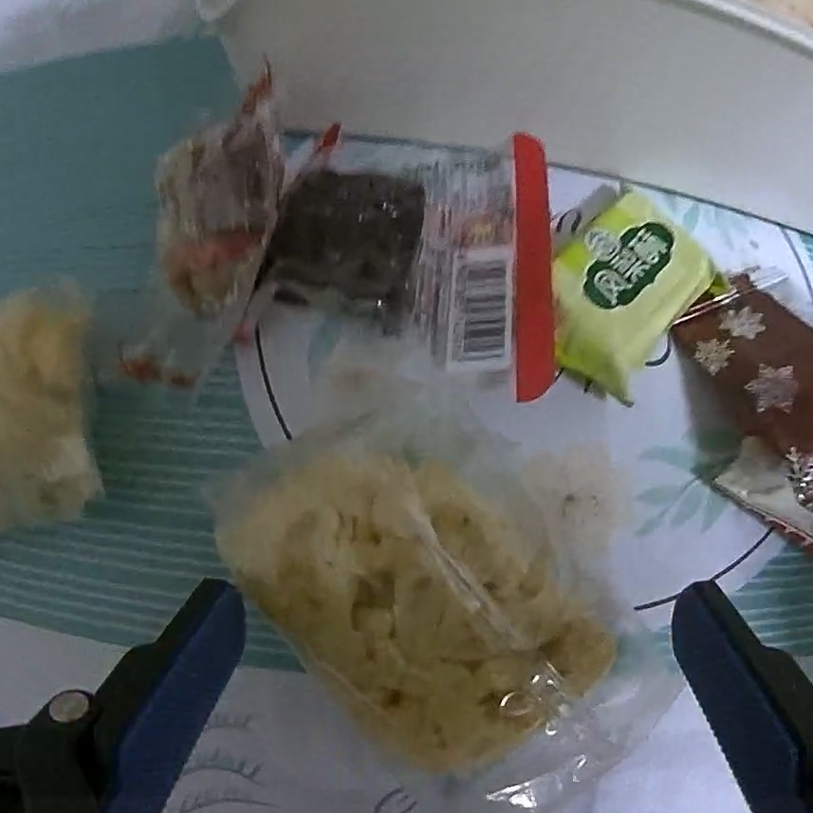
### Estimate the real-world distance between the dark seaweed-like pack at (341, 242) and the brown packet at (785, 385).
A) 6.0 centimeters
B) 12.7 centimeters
B)

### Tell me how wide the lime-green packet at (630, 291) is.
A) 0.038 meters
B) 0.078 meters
A)

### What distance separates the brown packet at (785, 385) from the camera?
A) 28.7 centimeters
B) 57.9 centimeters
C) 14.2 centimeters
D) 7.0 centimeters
C)

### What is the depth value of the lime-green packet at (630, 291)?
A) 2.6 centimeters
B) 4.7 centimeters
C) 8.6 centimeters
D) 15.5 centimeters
D)

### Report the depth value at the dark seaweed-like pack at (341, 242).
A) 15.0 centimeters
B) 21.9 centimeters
A)

